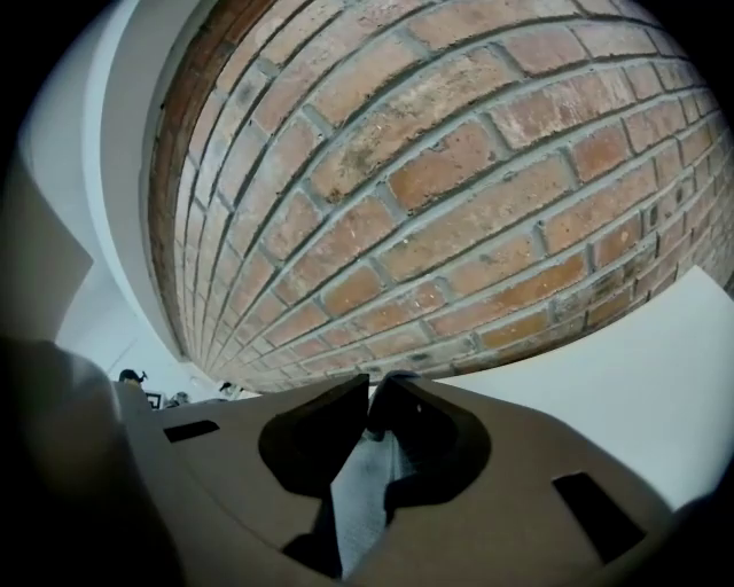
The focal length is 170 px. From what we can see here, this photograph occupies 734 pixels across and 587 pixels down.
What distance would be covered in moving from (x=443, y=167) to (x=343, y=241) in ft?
0.428

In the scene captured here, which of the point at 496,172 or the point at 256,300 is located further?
the point at 256,300

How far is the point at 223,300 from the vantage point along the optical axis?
350 mm

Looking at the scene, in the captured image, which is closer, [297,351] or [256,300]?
[256,300]

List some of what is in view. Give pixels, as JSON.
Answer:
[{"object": "cloth", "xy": [361, 483]}]

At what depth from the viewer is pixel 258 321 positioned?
0.351 meters

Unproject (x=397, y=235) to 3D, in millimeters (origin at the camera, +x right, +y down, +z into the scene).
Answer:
(23, -62, 180)

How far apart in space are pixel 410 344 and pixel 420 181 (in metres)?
0.230

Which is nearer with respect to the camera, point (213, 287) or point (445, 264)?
point (445, 264)

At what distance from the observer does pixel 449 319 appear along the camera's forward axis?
0.228m

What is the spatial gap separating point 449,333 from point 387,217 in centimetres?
18.2

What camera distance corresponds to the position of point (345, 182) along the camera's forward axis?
15.9cm

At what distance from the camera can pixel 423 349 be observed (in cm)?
27.4

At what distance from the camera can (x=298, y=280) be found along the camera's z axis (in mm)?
249

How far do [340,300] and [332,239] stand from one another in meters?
0.094

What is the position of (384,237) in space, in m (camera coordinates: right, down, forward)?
(0.010, -0.060, 0.185)

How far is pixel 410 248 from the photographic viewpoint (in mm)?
185

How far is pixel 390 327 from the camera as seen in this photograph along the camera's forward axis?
0.261 meters
